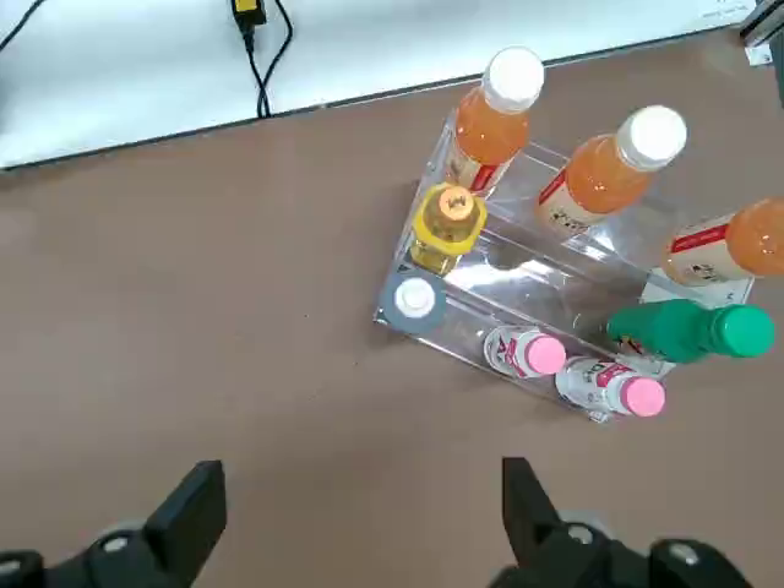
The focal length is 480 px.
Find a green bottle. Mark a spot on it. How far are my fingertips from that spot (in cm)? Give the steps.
Where the fingertips would meet: at (367, 462), depth: about 15.6 cm
Green bottle: at (679, 331), depth: about 45.2 cm
Forward = object depth - fingertip depth = 45.2 - 15.6 = 29.6 cm
Right of the fingertips: about 28.3 cm
Down from the fingertips: about -2.1 cm
Distance = sqrt(forward^2 + right^2 + down^2) = sqrt(29.6^2 + 28.3^2 + (-2.1)^2) = 41.0 cm
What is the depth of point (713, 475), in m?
0.66
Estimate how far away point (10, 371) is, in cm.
68.9
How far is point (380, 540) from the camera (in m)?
0.66
